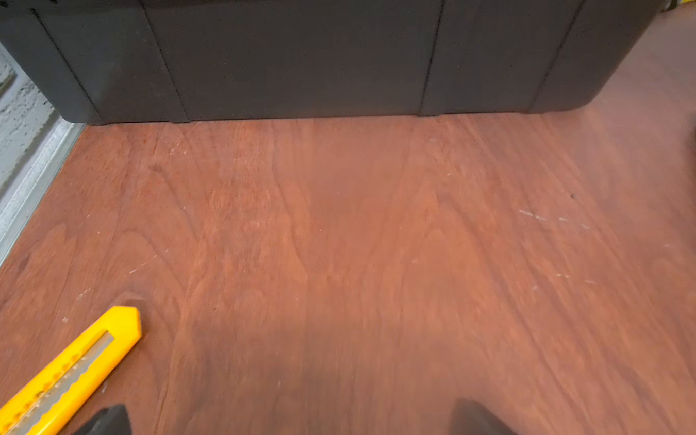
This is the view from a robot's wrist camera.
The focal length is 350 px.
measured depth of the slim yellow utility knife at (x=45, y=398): 13.6 cm
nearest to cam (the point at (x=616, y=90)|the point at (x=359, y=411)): The point at (x=359, y=411)
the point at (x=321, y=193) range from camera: 22.2 cm
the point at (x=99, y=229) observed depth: 20.4 cm
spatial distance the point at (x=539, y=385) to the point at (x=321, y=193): 14.2 cm
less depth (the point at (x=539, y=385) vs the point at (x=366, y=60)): The point at (x=539, y=385)
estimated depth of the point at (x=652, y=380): 17.1 cm
